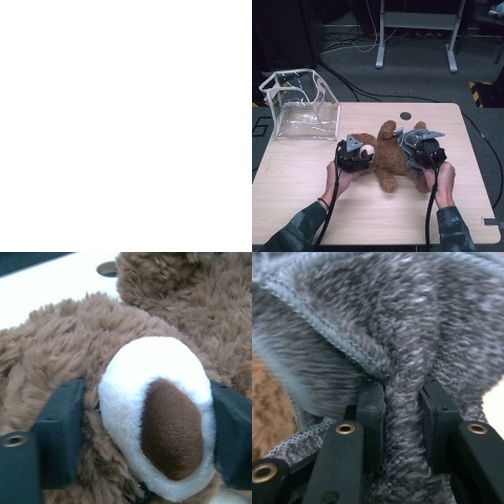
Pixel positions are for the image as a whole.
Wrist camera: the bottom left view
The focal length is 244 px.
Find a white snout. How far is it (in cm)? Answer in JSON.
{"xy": [158, 415], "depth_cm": 8.4}
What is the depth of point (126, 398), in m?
0.086
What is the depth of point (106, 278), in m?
0.344
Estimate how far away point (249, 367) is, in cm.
13.9
